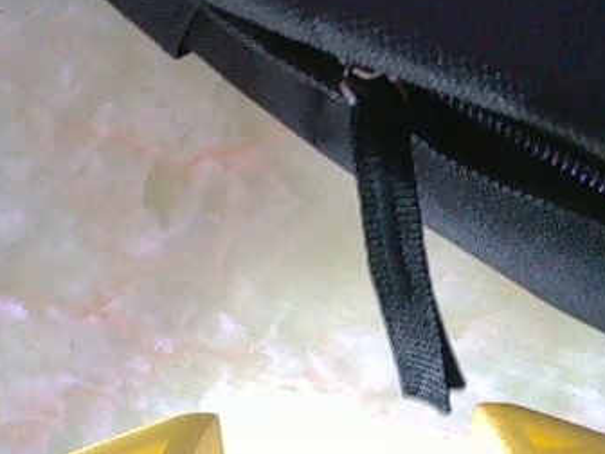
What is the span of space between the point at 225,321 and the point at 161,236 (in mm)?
33

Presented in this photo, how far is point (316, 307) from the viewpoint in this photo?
203mm

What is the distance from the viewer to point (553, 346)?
17.9 centimetres

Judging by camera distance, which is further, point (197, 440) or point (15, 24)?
point (15, 24)

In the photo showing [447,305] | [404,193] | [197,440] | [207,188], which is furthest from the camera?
[207,188]

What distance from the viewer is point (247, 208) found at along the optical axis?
207mm

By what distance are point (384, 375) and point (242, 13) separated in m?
0.127

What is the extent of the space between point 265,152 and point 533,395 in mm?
98

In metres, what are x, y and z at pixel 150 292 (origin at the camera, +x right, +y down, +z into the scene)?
(-0.047, 0.020, 0.223)

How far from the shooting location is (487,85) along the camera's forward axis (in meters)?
0.088

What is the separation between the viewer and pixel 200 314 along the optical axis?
0.217m

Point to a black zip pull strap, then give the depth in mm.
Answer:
[400, 256], 108 mm

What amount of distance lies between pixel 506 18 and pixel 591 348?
0.378 ft

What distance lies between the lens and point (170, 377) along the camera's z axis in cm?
22.4

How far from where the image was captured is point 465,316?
187mm

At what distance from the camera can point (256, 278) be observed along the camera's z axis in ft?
0.685

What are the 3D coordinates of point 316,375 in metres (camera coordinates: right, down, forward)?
(0.004, 0.042, 0.205)

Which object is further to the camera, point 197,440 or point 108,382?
point 108,382
